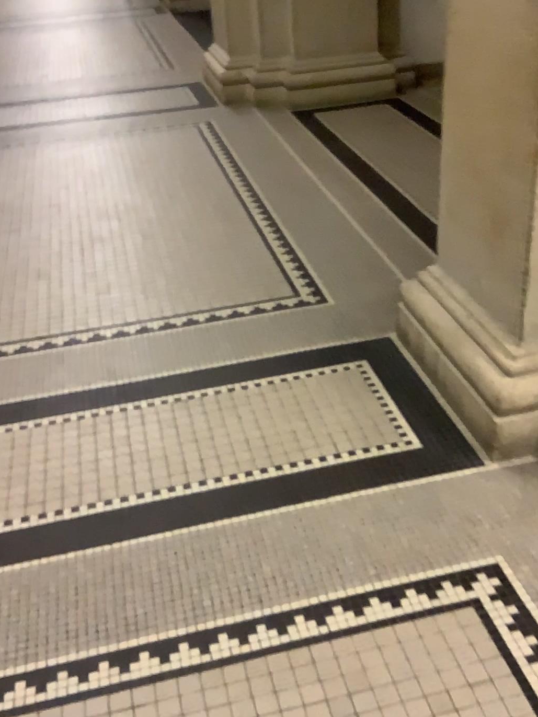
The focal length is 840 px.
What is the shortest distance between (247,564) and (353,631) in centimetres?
30

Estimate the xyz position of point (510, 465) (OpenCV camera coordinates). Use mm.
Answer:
(609, 272, 2104)

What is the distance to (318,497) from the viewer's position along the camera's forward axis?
2.05m

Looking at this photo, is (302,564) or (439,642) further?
(302,564)

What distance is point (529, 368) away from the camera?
2.06 meters

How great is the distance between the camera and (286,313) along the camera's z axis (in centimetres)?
292

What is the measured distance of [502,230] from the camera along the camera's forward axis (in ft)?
6.84

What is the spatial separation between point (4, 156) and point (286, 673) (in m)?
3.98

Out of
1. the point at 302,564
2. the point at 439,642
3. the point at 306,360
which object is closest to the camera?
the point at 439,642

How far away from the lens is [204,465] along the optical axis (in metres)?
2.20

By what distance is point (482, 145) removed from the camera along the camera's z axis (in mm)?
2064

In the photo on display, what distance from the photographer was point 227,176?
13.9 ft

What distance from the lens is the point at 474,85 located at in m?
2.05

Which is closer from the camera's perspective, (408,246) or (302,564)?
(302,564)

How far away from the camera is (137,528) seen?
2.00 meters

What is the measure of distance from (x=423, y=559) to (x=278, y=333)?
1.14 metres

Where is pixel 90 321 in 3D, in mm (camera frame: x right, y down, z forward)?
(-627, -131, 2980)

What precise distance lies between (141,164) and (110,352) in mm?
2016

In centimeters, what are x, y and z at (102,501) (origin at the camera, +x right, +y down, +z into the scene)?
(-41, 36, 210)

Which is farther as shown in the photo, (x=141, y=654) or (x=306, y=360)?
(x=306, y=360)

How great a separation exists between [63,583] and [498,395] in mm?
1119

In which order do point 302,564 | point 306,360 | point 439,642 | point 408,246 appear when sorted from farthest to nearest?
point 408,246
point 306,360
point 302,564
point 439,642

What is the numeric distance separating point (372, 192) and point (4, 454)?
2253 mm
